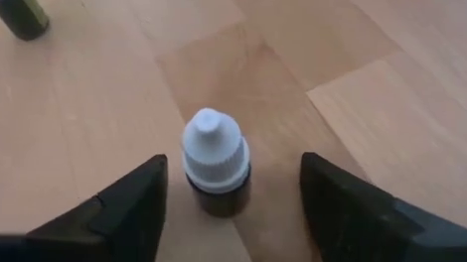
### Is the small bottle seen at (215, 163) within a radius of 7 cm around the gripper fingertips?
Yes.

